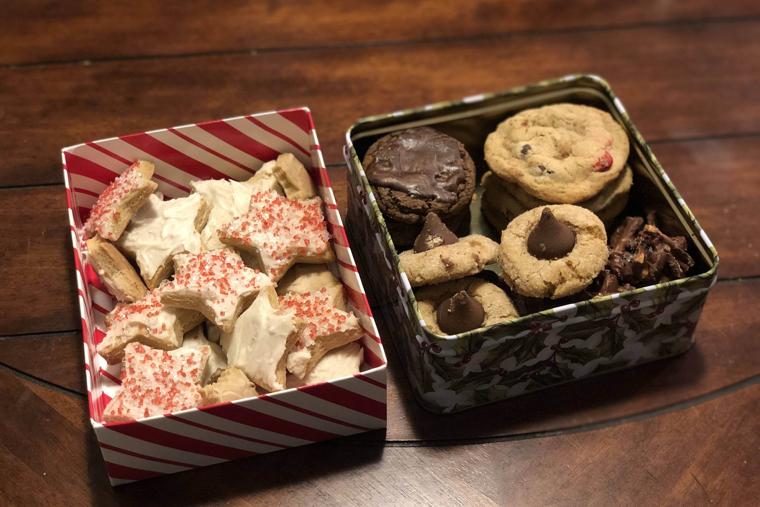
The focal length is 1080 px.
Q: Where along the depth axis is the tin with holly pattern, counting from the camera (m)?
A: around 0.614 m
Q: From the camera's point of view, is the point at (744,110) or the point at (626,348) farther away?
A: the point at (744,110)
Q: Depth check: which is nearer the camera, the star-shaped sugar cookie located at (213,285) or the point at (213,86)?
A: the star-shaped sugar cookie located at (213,285)
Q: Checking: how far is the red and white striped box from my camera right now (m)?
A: around 0.589 m
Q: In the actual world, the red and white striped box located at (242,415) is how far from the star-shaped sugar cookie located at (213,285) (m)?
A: around 0.081 m
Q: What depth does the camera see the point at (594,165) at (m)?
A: around 0.679 m
